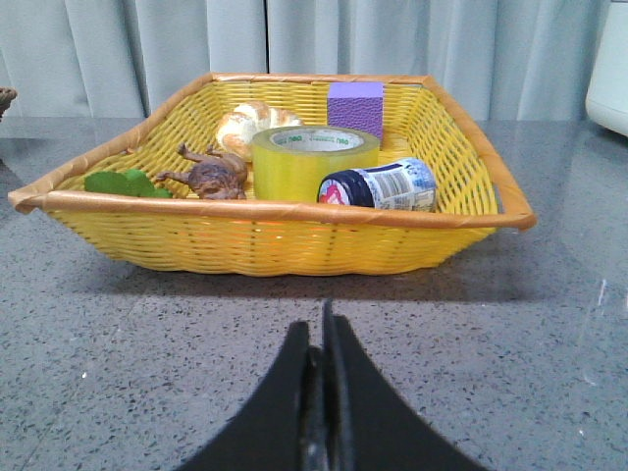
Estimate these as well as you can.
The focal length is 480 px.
- Looking across the image horizontally, which side of the yellow basket at (x=276, y=240) are the gripper fingers on?
- right
- Identify which of the brown toy animal and the purple cube at (x=353, y=104) is closer to the gripper's fingertips.
- the brown toy animal
- Compared with the brown toy animal, is the yellow tape roll at (x=314, y=158) on the right or the left in the picture?
- right
- Reply with right or left: which side of the purple cube at (x=353, y=104) is the green leaf on in the image?
- left
- Where is the bread roll at (x=250, y=123) relative to the purple cube at (x=353, y=104) in the image, left or right?
- left
- The yellow basket at (x=276, y=240) stays put while the purple cube at (x=353, y=104) is moved to it. Is that move closer to the camera or farther from the camera?
- closer
